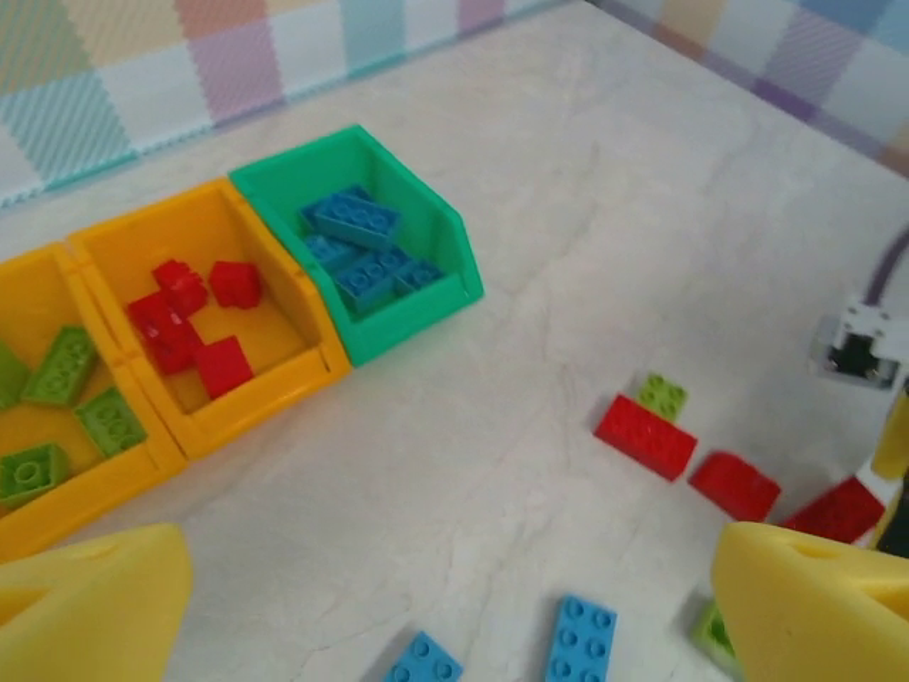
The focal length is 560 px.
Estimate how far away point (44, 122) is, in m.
0.50
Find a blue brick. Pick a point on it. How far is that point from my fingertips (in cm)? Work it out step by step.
Where the fingertips would meet: at (451, 554), depth: about 9.3 cm
Blue brick: at (585, 625), depth: about 31.7 cm
Forward = object depth - fingertip depth = 31.7 - 9.3 = 22.4 cm
Right of the fingertips: about 7.9 cm
Down from the fingertips: about 12.7 cm
Distance = sqrt(forward^2 + right^2 + down^2) = sqrt(22.4^2 + 7.9^2 + 12.7^2) = 26.9 cm
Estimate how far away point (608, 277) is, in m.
0.50
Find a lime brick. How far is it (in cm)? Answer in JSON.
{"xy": [58, 382], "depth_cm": 39.3}
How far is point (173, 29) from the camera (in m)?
0.52
